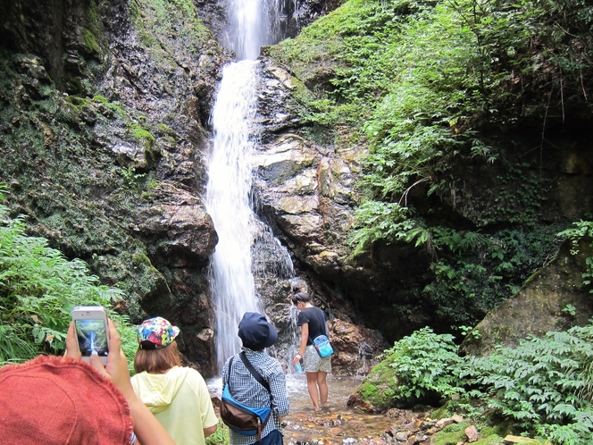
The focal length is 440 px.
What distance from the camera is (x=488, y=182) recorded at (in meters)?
9.12

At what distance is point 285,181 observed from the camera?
1179cm

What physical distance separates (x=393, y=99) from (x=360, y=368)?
6.30m

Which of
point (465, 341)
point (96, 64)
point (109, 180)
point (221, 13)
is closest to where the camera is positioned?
point (465, 341)

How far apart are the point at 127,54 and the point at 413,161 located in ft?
26.5

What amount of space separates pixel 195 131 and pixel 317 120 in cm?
352

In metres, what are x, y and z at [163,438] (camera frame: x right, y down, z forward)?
(-0.41, 0.67, 1.34)

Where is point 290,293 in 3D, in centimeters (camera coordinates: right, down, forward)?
(-16, 172, 1078)

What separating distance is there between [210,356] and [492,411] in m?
5.53

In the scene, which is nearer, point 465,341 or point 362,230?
point 465,341

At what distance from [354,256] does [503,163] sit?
11.6ft

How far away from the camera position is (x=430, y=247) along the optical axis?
9.12 meters

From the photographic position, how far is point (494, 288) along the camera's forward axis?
887cm

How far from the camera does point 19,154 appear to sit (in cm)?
742

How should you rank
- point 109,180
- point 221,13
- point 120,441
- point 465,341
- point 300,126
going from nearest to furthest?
point 120,441, point 465,341, point 109,180, point 300,126, point 221,13

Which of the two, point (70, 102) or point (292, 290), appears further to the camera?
point (292, 290)

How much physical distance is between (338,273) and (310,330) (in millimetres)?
3758

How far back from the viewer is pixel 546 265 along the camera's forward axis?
284 inches

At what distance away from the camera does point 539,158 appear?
29.3 feet

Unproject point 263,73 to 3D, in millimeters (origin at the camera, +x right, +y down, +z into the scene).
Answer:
(-1042, -4679, 13915)

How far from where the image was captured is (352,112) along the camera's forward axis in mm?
13055

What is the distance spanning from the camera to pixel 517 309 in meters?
7.06

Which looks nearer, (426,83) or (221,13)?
(426,83)
